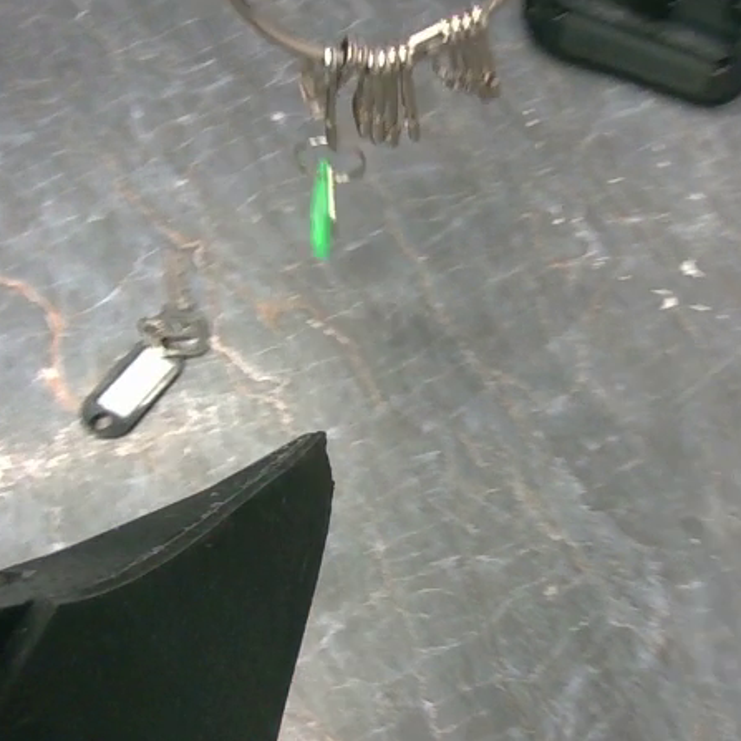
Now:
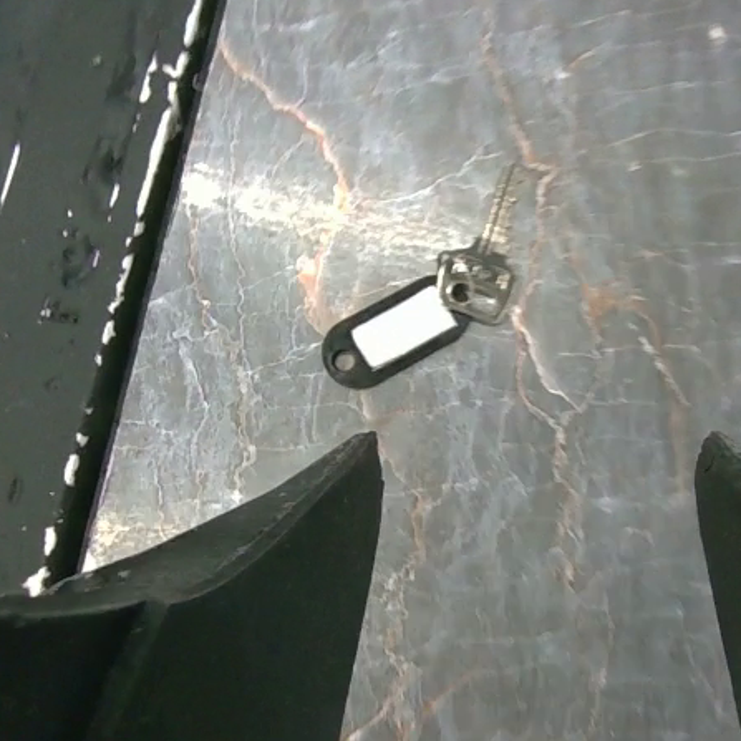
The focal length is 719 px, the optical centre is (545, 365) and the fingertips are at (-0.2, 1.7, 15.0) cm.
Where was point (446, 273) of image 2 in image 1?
[150, 335]
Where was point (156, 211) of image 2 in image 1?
out of view
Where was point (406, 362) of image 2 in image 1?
[149, 404]
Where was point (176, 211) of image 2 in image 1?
out of view
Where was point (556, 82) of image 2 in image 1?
[179, 188]
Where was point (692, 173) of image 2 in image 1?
[298, 206]
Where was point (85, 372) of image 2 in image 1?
out of view
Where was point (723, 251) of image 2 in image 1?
[341, 244]
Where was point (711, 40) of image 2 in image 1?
[276, 122]
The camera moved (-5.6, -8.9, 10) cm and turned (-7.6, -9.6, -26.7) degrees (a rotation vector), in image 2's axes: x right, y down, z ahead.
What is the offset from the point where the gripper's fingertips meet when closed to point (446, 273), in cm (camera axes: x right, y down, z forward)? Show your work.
Match in image 1: (150, 335)
Lens distortion: small
Corrected for the turn = (150, 335) rotated by (7.6, 9.6, 26.7) degrees = (355, 105)
Shift in y = 105 − 273 = -168 px
Pixels from centre = 105 − 365 = -260 px
Depth = (focal length × move down − pixels from centre × move ahead) / shift = (719 × (-8.9) − (-260) × 10) / (-168) = (-6399.1 − (-2600)) / (-168) = -3799.1 / (-168) = 22.6 cm
Right of the camera = (x − centre x) × depth / focal length = (446 − 545) × 22.6 / 719 = -3.1 cm
Down from the camera = (y − centre y) × depth / focal length = (273 − 365) × 22.6 / 719 = -2.9 cm
From the fingertips = (right, down, depth) − fingertips = (-3.1, -2.9, 22.6) − (-0.2, 1.7, 15.0) = (-2.9, -4.6, 7.6) cm
Would closing now pinch that exact spot? no
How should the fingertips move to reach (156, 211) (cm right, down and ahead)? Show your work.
Match in image 1: out of view, so can't triangulate
Depth by eye ≈ 21.8 cm
Right of the camera = (x − centre x) × depth / focal length = (156 − 545) × 21.8 / 719 = -11.8 cm
Down from the camera = (y − centre y) × depth / focal length = (211 − 365) × 21.8 / 719 = -4.7 cm
From the fingertips = (right, down, depth) − fingertips = (-11.8, -4.7, 21.8) − (-0.2, 1.7, 15.0) = (-11.6, -6.4, 6.8) cm
Would closing now pinch that exact spot? no
